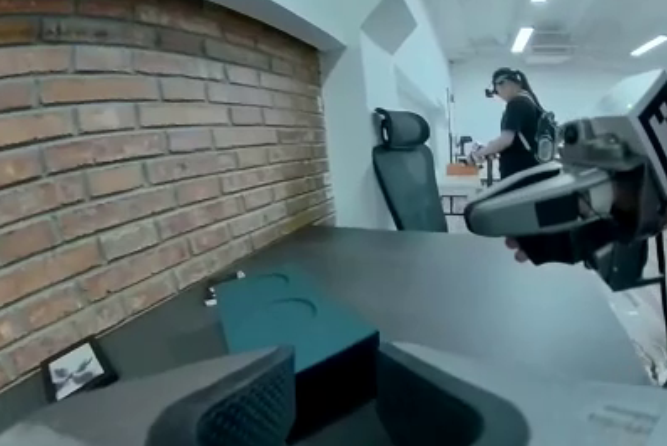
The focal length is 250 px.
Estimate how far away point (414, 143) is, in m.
1.030
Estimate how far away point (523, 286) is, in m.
0.400
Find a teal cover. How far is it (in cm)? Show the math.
Location: (279, 307)
Opposite edges: (226, 336), (343, 305)
Apparent size = √((343 − 226)² + (336 − 305)²) = 121 px
Real size ≈ 14.6 cm
Depth = focal length × real size / apparent size = 250 × 14.6 / 121 = 30.2 cm
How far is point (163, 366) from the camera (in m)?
0.295
